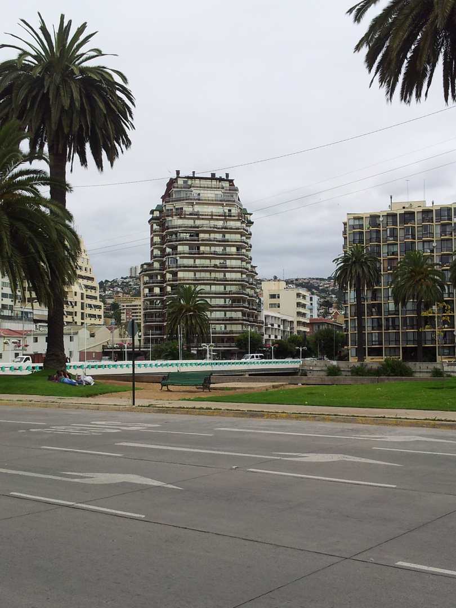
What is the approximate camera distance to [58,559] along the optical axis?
5.82m

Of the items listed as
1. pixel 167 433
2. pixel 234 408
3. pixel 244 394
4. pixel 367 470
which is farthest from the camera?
pixel 244 394

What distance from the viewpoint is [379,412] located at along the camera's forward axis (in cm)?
1866

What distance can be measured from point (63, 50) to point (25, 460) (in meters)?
30.2

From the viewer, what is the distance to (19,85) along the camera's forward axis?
34781mm

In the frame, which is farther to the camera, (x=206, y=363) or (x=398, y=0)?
(x=206, y=363)

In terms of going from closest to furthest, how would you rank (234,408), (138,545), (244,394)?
(138,545)
(234,408)
(244,394)

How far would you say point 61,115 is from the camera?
115 feet

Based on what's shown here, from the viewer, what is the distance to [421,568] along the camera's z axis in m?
5.50

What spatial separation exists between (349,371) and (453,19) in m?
47.9

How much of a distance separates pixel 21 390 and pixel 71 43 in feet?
64.5

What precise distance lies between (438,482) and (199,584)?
513 cm

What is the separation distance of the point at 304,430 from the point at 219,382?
1662 inches

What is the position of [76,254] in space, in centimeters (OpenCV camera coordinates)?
(-817, -268, 3400)

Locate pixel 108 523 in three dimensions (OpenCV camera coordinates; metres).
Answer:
(-1.33, 2.45, 7.04)

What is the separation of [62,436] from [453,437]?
9.10 m

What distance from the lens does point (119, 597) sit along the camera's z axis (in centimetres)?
493

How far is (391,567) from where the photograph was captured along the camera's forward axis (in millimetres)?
5535

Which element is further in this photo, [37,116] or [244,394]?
[37,116]

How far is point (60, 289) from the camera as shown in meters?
33.3

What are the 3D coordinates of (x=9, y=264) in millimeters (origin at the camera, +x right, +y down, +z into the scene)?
(-10299, -1847, 29812)

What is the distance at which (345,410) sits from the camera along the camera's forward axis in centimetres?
1970
